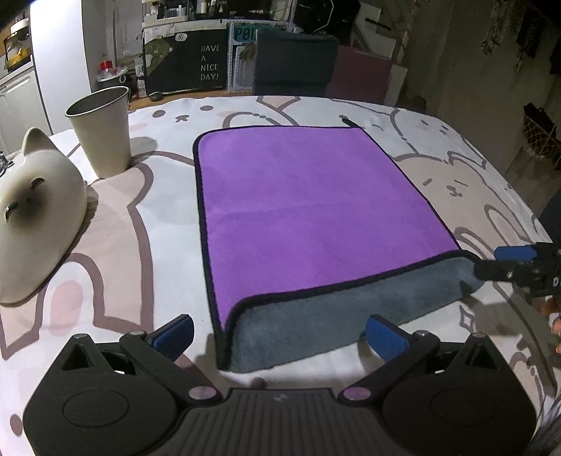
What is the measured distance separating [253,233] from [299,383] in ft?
0.453

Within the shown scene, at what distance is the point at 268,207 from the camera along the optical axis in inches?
10.44

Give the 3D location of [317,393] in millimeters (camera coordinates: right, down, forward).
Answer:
(10, 35, 61)

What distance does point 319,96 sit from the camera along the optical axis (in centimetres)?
108.2

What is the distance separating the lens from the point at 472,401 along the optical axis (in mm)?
46

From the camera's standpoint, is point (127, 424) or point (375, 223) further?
point (375, 223)

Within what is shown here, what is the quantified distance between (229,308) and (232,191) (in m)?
0.136

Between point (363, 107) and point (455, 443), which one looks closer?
point (455, 443)

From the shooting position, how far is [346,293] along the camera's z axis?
0.683 feet

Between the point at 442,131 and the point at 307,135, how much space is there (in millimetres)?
444

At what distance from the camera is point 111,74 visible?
1.254 metres

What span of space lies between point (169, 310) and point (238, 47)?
75.61 inches

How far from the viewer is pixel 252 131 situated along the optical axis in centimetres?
35.9

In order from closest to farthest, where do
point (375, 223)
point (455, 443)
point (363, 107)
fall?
point (455, 443)
point (375, 223)
point (363, 107)

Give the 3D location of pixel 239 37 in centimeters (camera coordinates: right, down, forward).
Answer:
(-28.0, -150.8, 131.6)

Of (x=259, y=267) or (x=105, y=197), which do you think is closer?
(x=259, y=267)

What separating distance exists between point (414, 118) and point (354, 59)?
138.5 cm

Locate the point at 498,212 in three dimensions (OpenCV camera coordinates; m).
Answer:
(0.406, -0.082, 0.357)

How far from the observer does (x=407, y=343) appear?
9.7cm

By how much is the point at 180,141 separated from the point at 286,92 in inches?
35.49

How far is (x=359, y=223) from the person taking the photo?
27.1cm

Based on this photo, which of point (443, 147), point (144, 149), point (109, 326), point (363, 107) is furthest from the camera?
point (363, 107)

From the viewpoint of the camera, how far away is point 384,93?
176.1 centimetres
